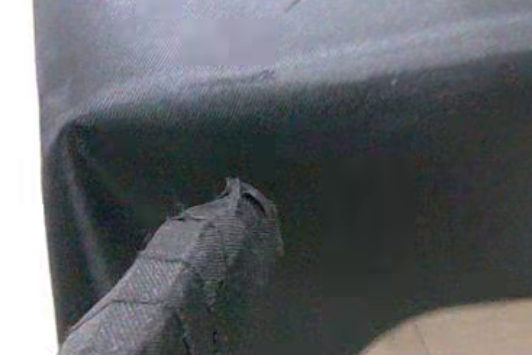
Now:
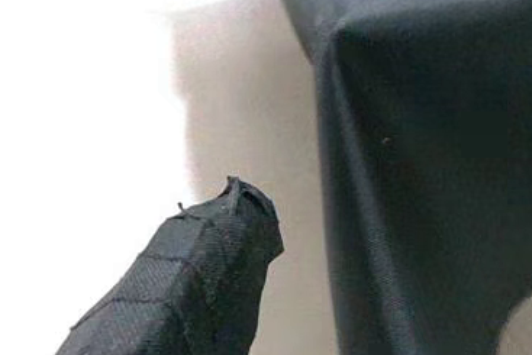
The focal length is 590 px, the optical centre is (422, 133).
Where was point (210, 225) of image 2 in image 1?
on the gripper
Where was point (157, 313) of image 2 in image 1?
on the gripper
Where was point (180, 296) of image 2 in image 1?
on the gripper
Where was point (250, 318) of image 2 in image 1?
on the gripper
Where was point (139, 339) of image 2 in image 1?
on the gripper
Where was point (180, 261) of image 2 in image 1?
on the gripper
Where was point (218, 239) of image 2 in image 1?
on the gripper
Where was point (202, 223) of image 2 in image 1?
on the gripper
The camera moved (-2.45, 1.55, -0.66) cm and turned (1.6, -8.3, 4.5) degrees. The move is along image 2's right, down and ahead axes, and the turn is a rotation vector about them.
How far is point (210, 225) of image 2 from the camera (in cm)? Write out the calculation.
Match in image 1: it moves with the camera, so can't triangulate
Depth by eye ≈ 8.4 cm
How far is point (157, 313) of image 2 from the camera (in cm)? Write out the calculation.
Match in image 1: it moves with the camera, so can't triangulate
Depth by eye ≈ 6.5 cm
